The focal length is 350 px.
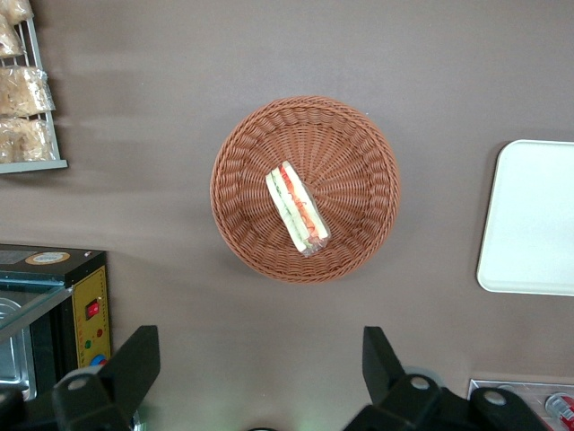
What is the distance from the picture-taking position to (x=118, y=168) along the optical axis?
593mm

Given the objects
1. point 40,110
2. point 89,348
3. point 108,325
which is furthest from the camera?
point 108,325

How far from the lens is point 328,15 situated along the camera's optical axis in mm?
532

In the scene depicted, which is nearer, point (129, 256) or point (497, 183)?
point (497, 183)

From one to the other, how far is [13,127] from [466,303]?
816 mm

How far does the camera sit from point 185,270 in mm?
632

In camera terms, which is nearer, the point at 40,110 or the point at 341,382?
the point at 40,110

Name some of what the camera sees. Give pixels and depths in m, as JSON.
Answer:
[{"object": "sandwich", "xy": [298, 207], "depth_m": 0.505}, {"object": "basket", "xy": [359, 152], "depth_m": 0.559}]

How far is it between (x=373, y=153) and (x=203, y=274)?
36.3cm

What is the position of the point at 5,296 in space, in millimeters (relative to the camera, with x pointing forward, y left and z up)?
(512, 419, -113)

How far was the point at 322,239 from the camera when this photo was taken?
1.578 feet

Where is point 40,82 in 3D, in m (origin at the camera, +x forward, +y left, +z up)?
(0.536, 0.386, 0.214)

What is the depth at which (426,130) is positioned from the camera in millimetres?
567

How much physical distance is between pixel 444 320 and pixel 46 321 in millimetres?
659

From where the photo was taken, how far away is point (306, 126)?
557 mm

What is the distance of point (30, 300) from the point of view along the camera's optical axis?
50.0 cm

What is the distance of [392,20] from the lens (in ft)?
1.744

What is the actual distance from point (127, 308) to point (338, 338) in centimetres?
40.2
